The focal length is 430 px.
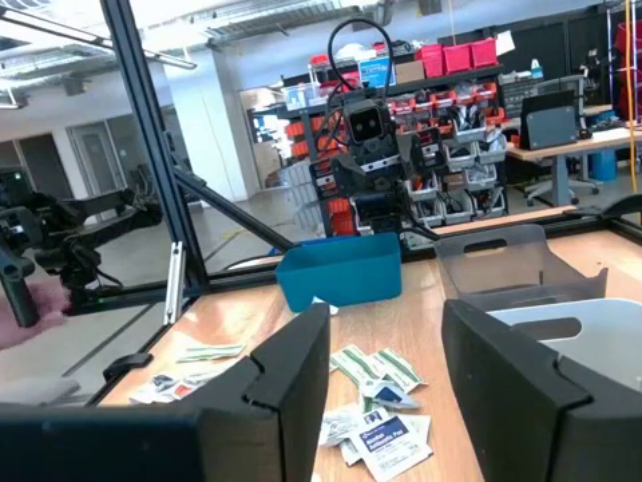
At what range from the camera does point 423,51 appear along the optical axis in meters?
2.040

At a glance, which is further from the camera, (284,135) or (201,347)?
(284,135)

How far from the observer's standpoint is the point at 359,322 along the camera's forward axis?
0.570 m

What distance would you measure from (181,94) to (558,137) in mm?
3787

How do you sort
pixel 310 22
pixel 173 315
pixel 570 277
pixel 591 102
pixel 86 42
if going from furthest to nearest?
pixel 310 22, pixel 86 42, pixel 591 102, pixel 173 315, pixel 570 277

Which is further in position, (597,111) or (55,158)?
(55,158)

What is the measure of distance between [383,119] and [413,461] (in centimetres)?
42.3

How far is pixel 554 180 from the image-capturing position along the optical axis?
7.476 ft

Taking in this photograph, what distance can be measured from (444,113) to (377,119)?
166.7cm

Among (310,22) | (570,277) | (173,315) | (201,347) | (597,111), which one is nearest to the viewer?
(570,277)

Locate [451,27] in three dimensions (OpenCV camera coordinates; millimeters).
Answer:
(1240, -2023, 4049)

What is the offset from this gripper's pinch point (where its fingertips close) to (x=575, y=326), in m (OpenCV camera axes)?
(0.190, 0.049, 0.230)

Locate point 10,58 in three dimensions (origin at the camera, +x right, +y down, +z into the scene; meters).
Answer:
(-2.837, -1.669, 4.111)

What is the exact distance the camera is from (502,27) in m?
3.754

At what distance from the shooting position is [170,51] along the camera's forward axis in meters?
4.473

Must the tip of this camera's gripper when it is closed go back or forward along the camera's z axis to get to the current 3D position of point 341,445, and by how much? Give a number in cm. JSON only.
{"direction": "forward", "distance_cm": 24.4}

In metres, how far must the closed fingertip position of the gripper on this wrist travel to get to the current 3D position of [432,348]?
0.391

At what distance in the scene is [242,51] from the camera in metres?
4.518

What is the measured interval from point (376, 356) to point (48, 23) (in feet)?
13.607

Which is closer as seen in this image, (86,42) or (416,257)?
(416,257)

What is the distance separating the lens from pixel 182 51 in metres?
4.517

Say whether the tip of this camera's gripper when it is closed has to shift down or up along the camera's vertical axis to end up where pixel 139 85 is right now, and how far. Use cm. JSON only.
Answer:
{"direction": "up", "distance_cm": 27.6}

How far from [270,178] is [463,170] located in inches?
119.27

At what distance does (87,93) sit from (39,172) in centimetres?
93.0

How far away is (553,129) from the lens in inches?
80.03

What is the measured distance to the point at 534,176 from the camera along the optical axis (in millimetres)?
3746

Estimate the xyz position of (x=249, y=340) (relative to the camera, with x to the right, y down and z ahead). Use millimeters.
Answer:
(-95, 133, 585)
